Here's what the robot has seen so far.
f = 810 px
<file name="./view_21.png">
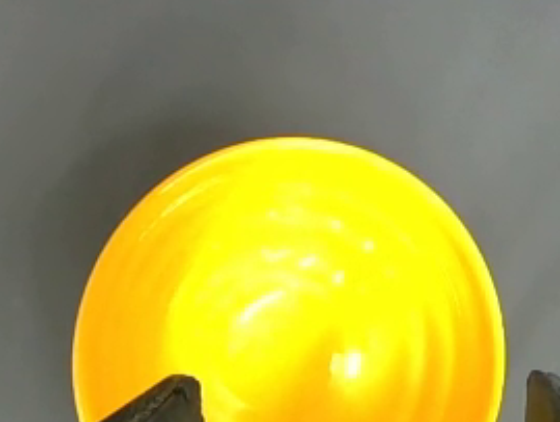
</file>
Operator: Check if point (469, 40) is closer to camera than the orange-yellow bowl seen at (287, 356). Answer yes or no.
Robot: No
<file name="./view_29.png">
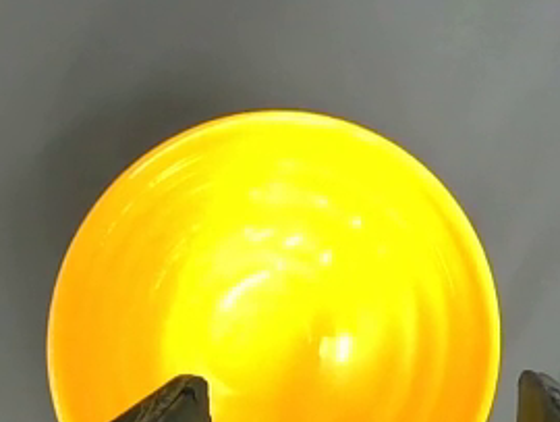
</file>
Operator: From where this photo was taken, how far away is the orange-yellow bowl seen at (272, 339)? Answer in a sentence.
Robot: Measured from the camera, the orange-yellow bowl seen at (272, 339) is 251 mm away.
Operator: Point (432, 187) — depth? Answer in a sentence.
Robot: Measured from the camera, point (432, 187) is 217 mm away.
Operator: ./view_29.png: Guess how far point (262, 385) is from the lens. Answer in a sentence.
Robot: The estimated depth of point (262, 385) from the camera is 249 mm.
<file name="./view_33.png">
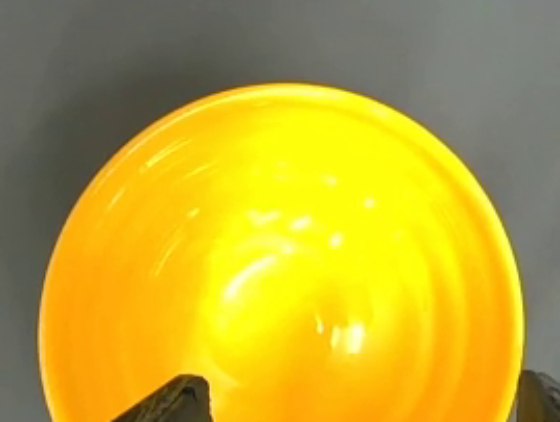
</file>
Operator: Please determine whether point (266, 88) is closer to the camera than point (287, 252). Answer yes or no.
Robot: Yes
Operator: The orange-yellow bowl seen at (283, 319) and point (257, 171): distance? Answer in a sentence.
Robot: The orange-yellow bowl seen at (283, 319) and point (257, 171) are 46 mm apart.
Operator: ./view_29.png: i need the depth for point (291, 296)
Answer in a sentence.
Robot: The distance between the camera and point (291, 296) comes out to 252 mm.
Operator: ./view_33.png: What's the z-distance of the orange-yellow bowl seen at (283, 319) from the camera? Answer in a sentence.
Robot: The camera is separated from the orange-yellow bowl seen at (283, 319) by 238 mm.
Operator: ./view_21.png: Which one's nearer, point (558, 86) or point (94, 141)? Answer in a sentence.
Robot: Of the two, point (558, 86) and point (94, 141), the one nearest the camera is point (94, 141).
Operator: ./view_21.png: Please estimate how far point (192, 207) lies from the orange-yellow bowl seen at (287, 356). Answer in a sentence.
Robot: Going straight from point (192, 207) to the orange-yellow bowl seen at (287, 356) covers 62 mm.
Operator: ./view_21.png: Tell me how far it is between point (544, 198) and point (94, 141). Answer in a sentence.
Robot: The Euclidean distance from point (544, 198) to point (94, 141) measures 166 mm.
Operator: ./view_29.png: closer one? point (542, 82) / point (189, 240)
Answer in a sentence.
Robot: Between point (542, 82) and point (189, 240), the one closer to the camera is point (189, 240).
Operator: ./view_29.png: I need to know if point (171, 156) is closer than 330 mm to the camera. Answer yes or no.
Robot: Yes
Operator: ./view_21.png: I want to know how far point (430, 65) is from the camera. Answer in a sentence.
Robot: Point (430, 65) lies at roughly 303 mm from the camera.
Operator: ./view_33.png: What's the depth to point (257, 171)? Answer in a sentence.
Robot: In camera coordinates, point (257, 171) has a depth of 221 mm.
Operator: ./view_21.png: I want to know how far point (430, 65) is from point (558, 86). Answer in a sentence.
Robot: Measured in 3D, the distance from point (430, 65) to point (558, 86) is 55 mm.
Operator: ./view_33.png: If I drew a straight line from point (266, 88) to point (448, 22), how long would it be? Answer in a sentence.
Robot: The real-world distance between point (266, 88) and point (448, 22) is approximately 105 mm.
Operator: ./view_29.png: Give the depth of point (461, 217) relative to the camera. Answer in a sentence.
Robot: The z-distance from the camera to point (461, 217) is 217 mm.
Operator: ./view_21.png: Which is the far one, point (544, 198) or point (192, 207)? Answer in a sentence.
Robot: Of the pair point (544, 198) and point (192, 207), the one farther out is point (544, 198).
